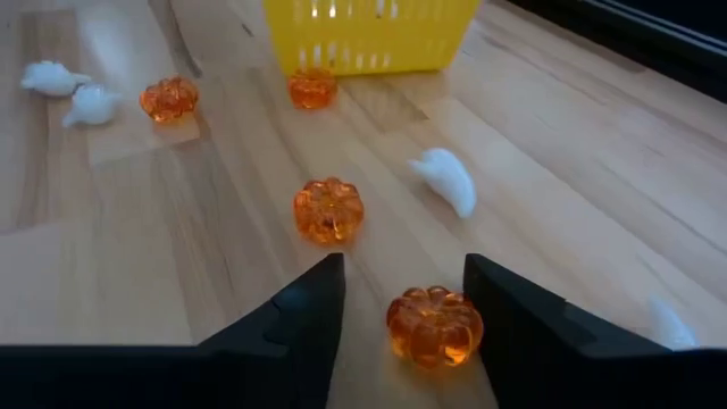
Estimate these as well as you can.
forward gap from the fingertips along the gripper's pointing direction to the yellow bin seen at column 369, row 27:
4.0 inches
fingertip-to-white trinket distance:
1.5 inches
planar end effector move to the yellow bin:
left by 0.4 inches / up by 2.9 inches
